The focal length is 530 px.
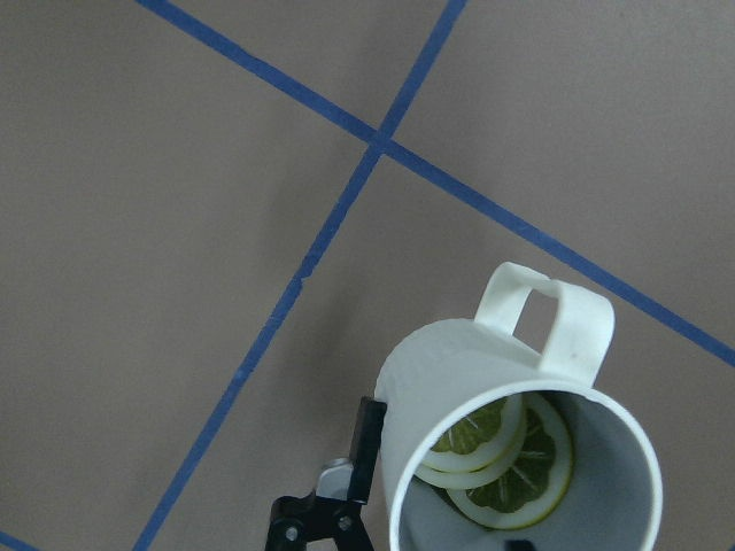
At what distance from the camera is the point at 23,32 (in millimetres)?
322

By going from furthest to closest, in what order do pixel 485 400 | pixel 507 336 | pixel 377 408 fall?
pixel 507 336 → pixel 377 408 → pixel 485 400

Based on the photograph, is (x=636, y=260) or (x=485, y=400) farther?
(x=636, y=260)

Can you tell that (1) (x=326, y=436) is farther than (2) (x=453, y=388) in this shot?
Yes

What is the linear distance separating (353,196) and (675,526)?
34.8 centimetres

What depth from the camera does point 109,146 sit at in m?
0.338

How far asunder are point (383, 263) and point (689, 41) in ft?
0.766

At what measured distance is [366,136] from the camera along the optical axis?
338mm

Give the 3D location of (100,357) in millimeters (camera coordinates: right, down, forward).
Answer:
(-185, 55, 369)

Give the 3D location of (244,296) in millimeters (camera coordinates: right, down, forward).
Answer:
(-84, 12, 361)

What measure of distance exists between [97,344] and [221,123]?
0.571 feet

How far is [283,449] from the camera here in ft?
1.267

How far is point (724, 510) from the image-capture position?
40.2cm

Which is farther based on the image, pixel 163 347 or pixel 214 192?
pixel 163 347

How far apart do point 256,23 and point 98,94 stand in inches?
4.26

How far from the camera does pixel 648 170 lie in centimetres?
34.4

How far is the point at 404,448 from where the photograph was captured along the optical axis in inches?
6.51

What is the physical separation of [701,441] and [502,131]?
26.9 centimetres

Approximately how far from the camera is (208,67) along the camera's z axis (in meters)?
0.328

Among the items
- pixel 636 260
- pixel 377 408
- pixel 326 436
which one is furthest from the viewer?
pixel 326 436

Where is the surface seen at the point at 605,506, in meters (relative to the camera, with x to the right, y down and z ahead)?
(0.082, 0.079, 0.184)

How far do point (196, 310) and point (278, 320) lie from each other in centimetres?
5.5

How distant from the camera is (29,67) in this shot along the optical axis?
32.7 centimetres
